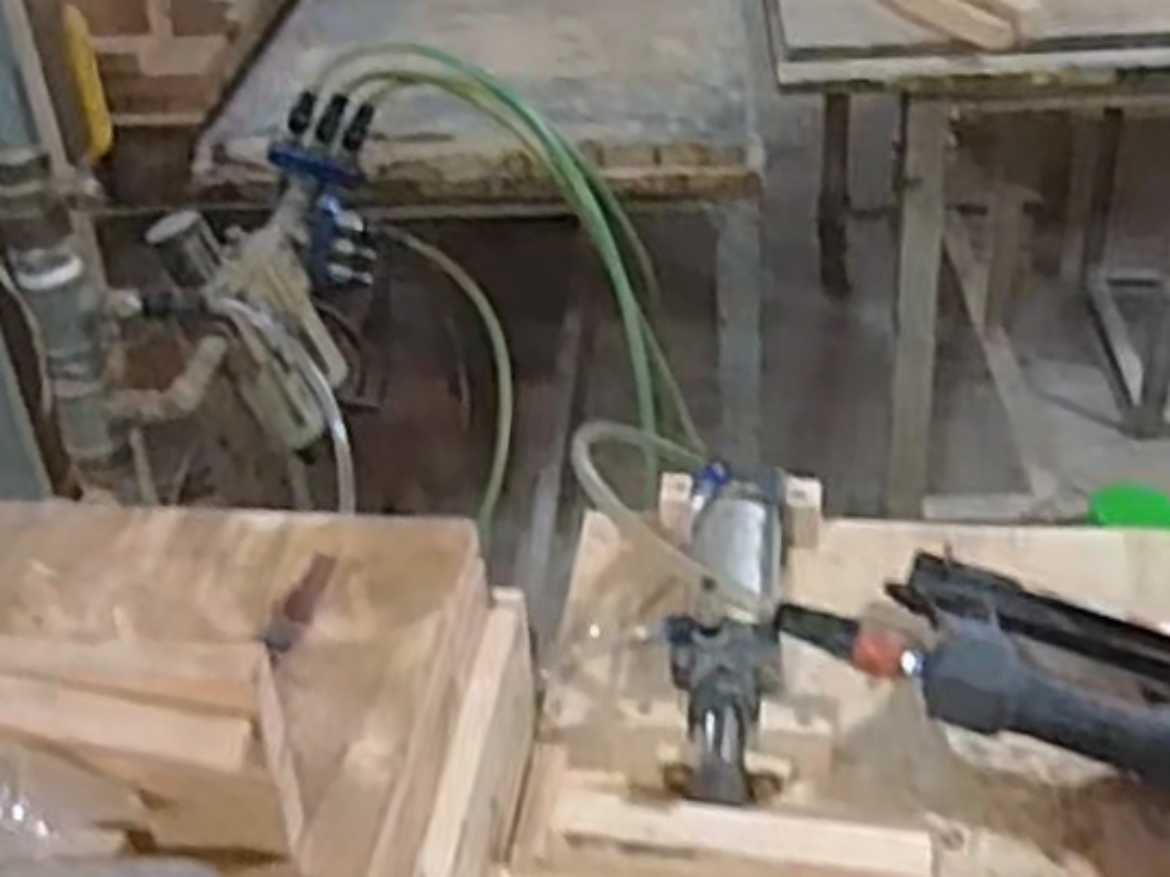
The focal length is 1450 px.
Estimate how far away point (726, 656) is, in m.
0.830
